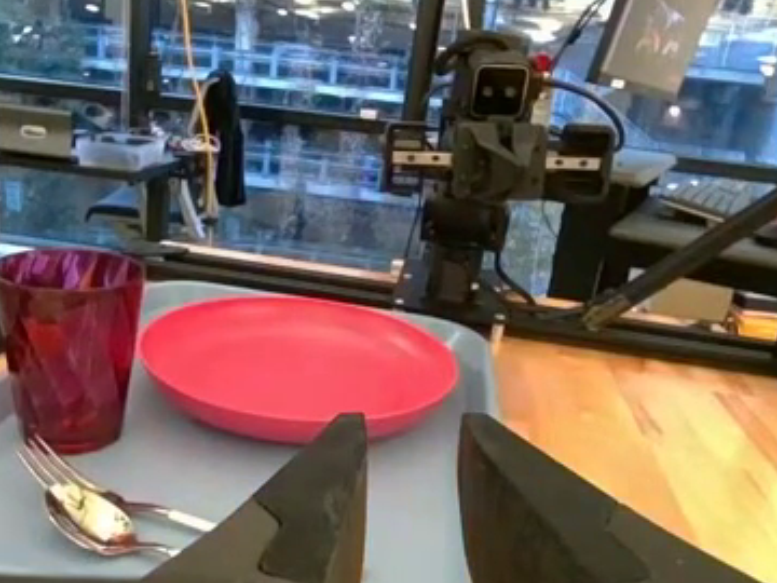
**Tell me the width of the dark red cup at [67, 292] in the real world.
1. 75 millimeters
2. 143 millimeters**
1.

